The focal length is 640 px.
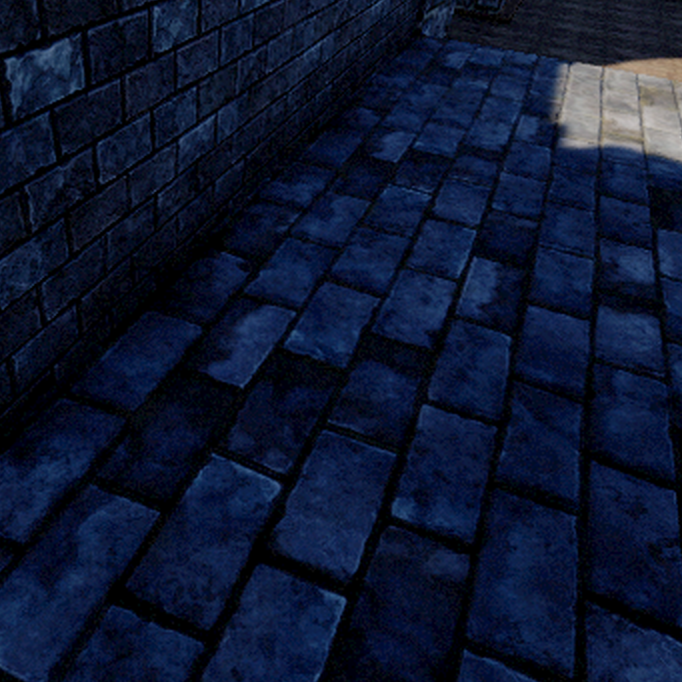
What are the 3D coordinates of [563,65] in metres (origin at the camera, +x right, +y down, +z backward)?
(1.80, -2.29, -5.85)

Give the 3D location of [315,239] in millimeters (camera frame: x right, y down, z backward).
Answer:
(-137, -459, -2972)

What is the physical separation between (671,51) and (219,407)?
8943 mm

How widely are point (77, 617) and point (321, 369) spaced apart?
1.17 meters

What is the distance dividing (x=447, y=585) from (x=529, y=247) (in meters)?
1.98

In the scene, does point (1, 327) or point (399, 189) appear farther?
point (399, 189)

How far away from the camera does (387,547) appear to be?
1724 millimetres

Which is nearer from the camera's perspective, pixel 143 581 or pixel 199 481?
pixel 143 581

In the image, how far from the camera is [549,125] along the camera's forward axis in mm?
4653

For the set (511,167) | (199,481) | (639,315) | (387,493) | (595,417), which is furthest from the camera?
(511,167)

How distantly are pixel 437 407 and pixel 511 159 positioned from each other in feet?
7.69

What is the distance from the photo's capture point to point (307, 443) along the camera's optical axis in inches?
78.1

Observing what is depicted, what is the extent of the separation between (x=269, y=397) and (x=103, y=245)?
2.41ft

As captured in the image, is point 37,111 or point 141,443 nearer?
point 37,111

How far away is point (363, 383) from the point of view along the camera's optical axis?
7.35ft

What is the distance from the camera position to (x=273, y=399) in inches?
82.8

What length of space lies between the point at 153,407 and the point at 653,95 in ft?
16.7

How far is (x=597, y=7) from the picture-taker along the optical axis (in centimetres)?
1067

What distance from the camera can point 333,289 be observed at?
2.65 m

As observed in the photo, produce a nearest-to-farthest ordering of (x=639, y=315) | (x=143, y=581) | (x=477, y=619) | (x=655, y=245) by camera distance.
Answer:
(x=143, y=581) < (x=477, y=619) < (x=639, y=315) < (x=655, y=245)

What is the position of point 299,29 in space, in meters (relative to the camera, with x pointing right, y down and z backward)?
(-0.22, -1.49, -3.17)

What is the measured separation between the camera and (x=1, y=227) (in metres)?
1.51

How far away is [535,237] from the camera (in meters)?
3.31
